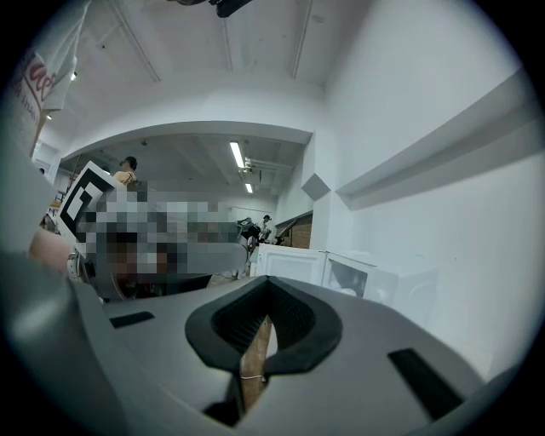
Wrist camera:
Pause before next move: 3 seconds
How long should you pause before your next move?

I should pause for 3 seconds.

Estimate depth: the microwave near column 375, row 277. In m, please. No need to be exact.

0.3 metres

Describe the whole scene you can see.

I see a bright indoor room with white walls, a white ceiling and long ceiling lights, viewed through a wide round lens. My black and grey gripper fills the foreground, with a white boxy object beyond it. A pixelated area and a black-and-white marker are on the left, and people are in the background.

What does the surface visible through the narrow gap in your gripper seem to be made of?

It seems to be made of wood.

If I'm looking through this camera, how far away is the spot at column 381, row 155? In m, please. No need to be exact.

0.5 metres

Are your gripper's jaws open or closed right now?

My gripper's jaws look closed or nearly closed.

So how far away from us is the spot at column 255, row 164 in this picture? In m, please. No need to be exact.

3.7 metres

